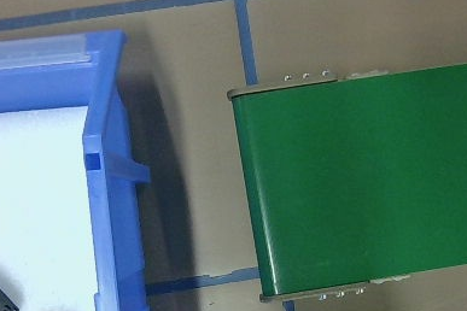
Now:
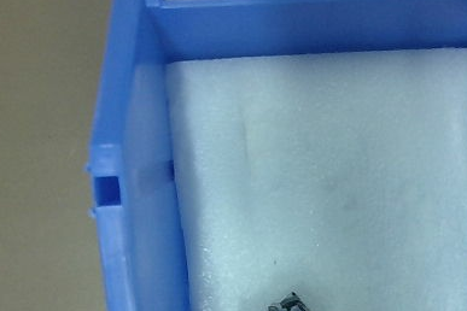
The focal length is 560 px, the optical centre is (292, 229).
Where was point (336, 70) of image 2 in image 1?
[16, 123]
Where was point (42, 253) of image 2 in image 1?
out of view
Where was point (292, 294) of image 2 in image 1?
out of view
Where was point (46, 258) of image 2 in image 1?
out of view
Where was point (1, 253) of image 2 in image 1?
out of view
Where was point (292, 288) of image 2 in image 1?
out of view
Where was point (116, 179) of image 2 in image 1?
out of view
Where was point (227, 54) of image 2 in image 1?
out of view
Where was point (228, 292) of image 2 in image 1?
out of view
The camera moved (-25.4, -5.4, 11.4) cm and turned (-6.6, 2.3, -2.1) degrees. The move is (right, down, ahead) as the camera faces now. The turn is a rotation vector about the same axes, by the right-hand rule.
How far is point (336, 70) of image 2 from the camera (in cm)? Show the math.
Match in image 1: (16, 123)
Lens distortion: small
Corrected for the turn = (16, 123) rotated by (6.6, -2.3, 2.1) degrees = (-16, 40)
Parallax in x = -16 − 336 = -352 px
Pixels from centre = -16 − 292 = -308 px
Depth = (focal length × move right − pixels from centre × move ahead) / parallax = (560 × (-25.4) − (-308) × 11.4) / (-352) = (-14224 − (-3511.2)) / (-352) = -10712.8 / (-352) = 30.4 cm
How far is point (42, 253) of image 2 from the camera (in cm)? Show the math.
Match in image 1: out of view, so can't triangulate
Depth by eye ≈ 33.1 cm
